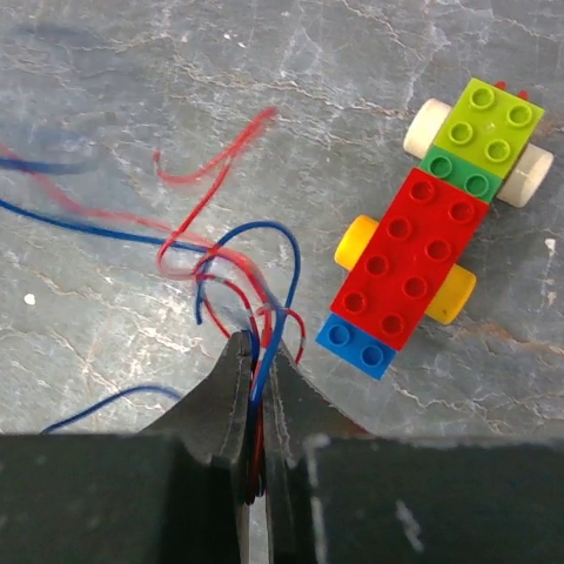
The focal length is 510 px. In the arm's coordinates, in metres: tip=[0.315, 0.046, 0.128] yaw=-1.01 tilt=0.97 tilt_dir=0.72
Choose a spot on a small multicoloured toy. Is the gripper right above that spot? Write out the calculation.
Small multicoloured toy: at (481, 165)
Going straight down, the gripper lands at: (312, 331)
Error right in the picture ≈ 0.077 m
Error up in the picture ≈ 0.068 m
Picture right, in the arm's axes = (cos(yaw), sin(yaw)) = (cos(-1.01), sin(-1.01)) = (0.532, -0.847)
Picture up, in the arm's axes = (-sin(yaw), cos(yaw)) = (0.847, 0.532)
Move = error right × picture right + error up × picture up = 0.077 × (0.532, -0.847) + 0.068 × (0.847, 0.532) = (0.099, -0.029) m
New position = tip + move = (0.315, 0.046) + (0.099, -0.029) = (0.414, 0.017) m
Distance to move = √(0.099² + (-0.029)²) = 0.103 m
Lined up (within 0.02 m)? 0.103 ≥ 0.02, so no
